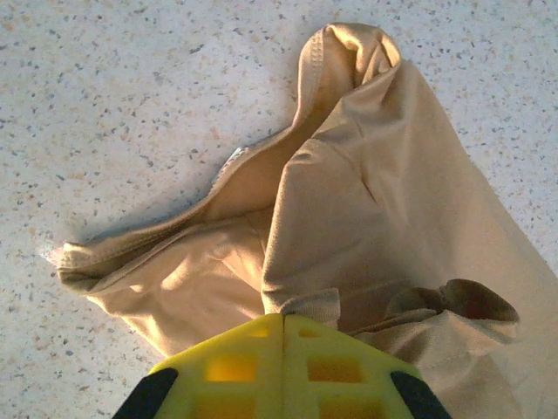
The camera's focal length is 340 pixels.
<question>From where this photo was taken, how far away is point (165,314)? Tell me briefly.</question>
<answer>Depth: 191 millimeters.</answer>
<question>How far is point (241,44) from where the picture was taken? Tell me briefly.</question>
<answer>Approximately 184 millimeters.</answer>
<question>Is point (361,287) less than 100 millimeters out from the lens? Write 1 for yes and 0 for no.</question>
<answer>0</answer>
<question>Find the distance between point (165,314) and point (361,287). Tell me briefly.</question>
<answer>Straight line: 112 millimeters.</answer>
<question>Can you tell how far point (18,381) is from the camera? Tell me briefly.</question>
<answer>It's 189 millimeters away.</answer>
